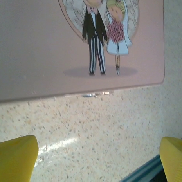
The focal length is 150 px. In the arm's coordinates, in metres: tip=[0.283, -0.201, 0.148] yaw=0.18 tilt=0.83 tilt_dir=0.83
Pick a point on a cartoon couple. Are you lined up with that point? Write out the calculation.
Cartoon couple: at (96, 33)
Going straight down, the gripper lands at: (29, 113)
Error right in the image ≈ 0.040 m
Error up in the image ≈ 0.089 m
Image right, in the arm's axes = (cos(yaw), sin(yaw)) = (cos(0.18), sin(0.18)) = (0.984, 0.179)
Image up, in the arm's axes = (-sin(yaw), cos(yaw)) = (-0.179, 0.984)
Move = error right × image right + error up × image up = 0.040 × (0.984, 0.179) + 0.089 × (-0.179, 0.984) = (0.023, 0.095) m
Target = tip + move = (0.283, -0.201) + (0.023, 0.095) = (0.306, -0.106) m
Distance to move = √(0.023² + 0.095²) = 0.098 m
Lined up (within 0.02 m)? 0.098 ≥ 0.02, so no
